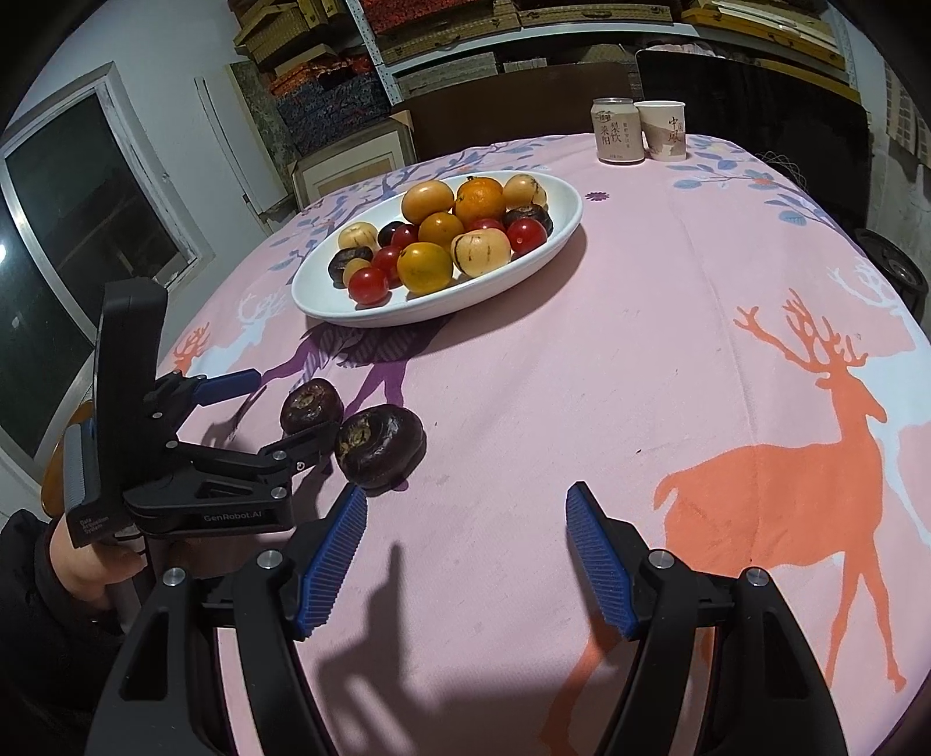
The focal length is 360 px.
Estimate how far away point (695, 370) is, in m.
0.156
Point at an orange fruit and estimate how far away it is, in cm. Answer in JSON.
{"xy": [480, 198], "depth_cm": 26.0}
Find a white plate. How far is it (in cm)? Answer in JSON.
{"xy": [315, 292], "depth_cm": 28.2}
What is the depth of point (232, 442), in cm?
22.9
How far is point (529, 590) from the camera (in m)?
0.121
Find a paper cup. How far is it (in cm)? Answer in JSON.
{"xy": [661, 116], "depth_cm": 29.8}
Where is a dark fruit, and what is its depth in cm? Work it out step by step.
Position in the image: (379, 445)
Opposite edges: (370, 407), (390, 485)
Size in pixels = √((390 - 370)² + (485 - 407)²) = 81 px
Real size ≈ 4.0 cm
Distance = focal length · real size / size in pixels = 360 · 4.0 / 81 = 17.8 cm
